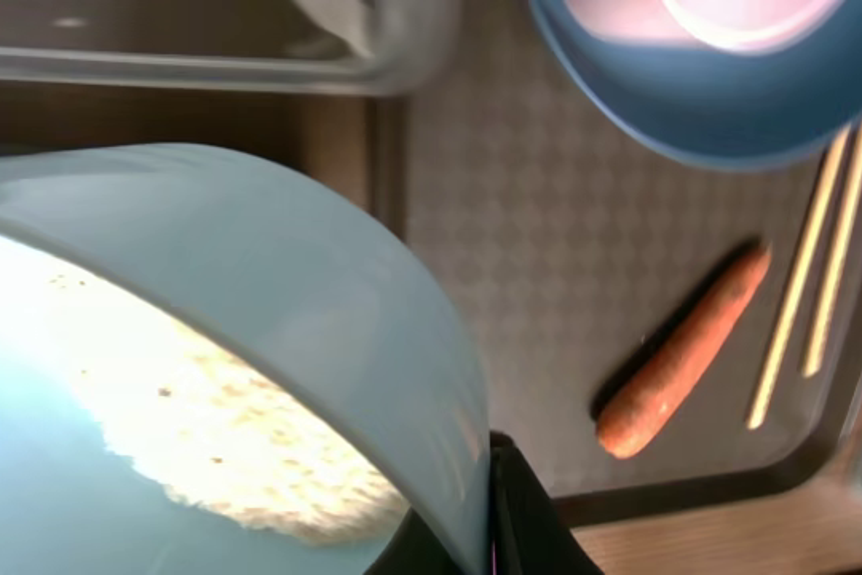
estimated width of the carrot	2.3cm.
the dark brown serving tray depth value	24.8cm.
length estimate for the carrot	13.1cm.
